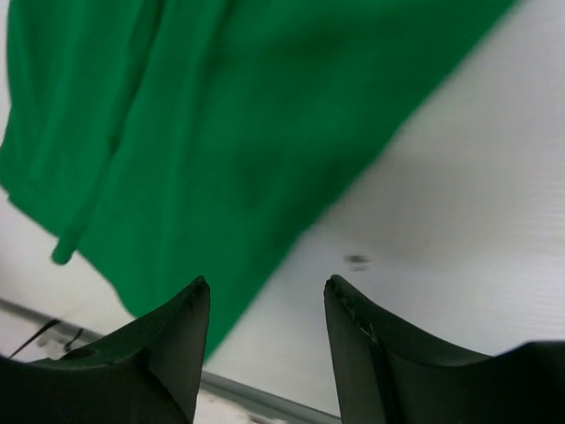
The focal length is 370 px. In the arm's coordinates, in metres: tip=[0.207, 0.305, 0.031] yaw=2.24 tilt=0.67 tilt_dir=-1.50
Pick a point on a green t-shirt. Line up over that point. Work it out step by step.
Green t-shirt: pixel (184, 134)
Going straight down, the gripper lands at: (315, 238)
Offset right in the picture ≈ -0.069 m
Offset up in the picture ≈ 0.045 m
Picture right, in the arm's axes = (cos(yaw), sin(yaw)) = (cos(2.24), sin(2.24)) = (-0.620, 0.784)
Picture up, in the arm's axes = (-sin(yaw), cos(yaw)) = (-0.784, -0.620)
Move = offset right * picture right + offset up * picture up = -0.069 * (-0.620, 0.784) + 0.045 * (-0.784, -0.620) = (0.008, -0.082) m
Goal = tip + move = (0.207, 0.305) + (0.008, -0.082) = (0.215, 0.223) m
Length of the move = sqrt(0.008^2 + (-0.082)^2) = 0.082 m
Lined up before the move (within 0.02 m)? 0.082 >= 0.02, so no
